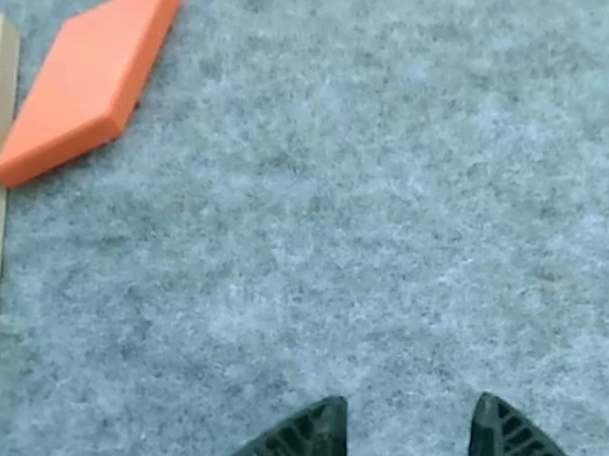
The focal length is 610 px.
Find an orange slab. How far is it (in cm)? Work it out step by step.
Location: (91, 79)
Edges: (46, 58), (135, 101)
Apparent span = √((135 − 46)² + (101 − 58)²) = 99 px
True span ≈ 2.7 cm
Distance from the camera = focal length × true span ÷ apparent span = 610 × 2.7 ÷ 99 = 16.6 cm
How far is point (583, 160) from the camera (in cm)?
16.0
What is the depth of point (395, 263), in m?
0.156
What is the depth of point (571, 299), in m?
0.151
